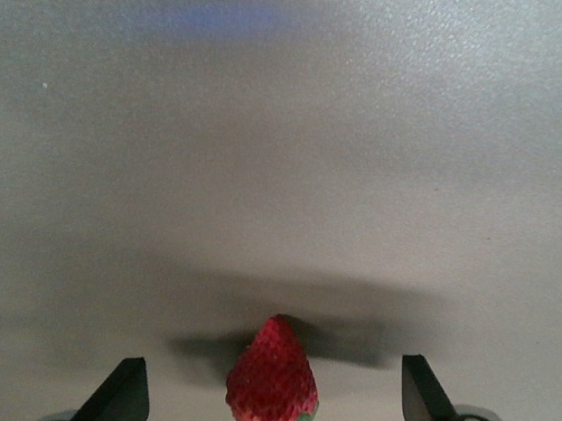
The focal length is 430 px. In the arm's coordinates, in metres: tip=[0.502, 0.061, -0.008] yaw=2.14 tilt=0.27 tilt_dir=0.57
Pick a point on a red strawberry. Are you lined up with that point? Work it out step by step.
Red strawberry: pixel (272, 392)
Going straight down, the gripper lands at: (275, 364)
Error right in the image ≈ 0.001 m
Error up in the image ≈ 0.010 m (as if seen from straight overhead; perspective puts the point's pixel below the landing spot)
Image right, in the arm's axes = (cos(yaw), sin(yaw)) = (cos(2.14), sin(2.14)) = (-0.539, 0.842)
Image up, in the arm's axes = (-sin(yaw), cos(yaw)) = (-0.842, -0.539)
Move = error right * image right + error up * image up = 0.001 * (-0.539, 0.842) + 0.010 * (-0.842, -0.539) = (-0.009, -0.005) m
New position = tip + move = (0.502, 0.061) + (-0.009, -0.005) = (0.493, 0.056) m
Distance to move = sqrt((-0.009)^2 + (-0.005)^2) = 0.010 m
Lined up (within 0.02 m)? 0.010 < 0.02, so yes
